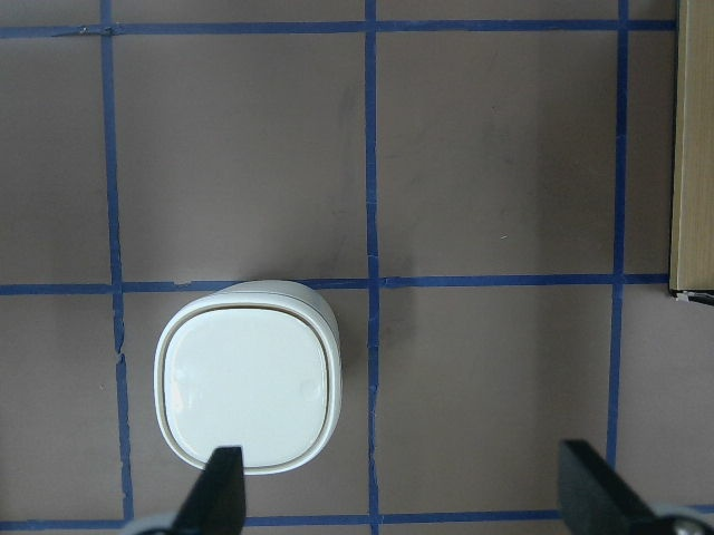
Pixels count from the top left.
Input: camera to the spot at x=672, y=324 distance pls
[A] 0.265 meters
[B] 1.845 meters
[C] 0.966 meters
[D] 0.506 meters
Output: D
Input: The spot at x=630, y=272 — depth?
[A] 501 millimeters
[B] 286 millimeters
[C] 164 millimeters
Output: A
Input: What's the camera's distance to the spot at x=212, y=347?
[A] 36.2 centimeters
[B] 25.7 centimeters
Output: A
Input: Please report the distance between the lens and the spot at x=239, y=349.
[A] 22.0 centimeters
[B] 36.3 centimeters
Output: B
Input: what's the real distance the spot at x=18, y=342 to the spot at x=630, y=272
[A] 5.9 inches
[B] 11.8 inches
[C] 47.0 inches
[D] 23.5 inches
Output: D
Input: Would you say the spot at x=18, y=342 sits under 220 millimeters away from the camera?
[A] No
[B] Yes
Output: A
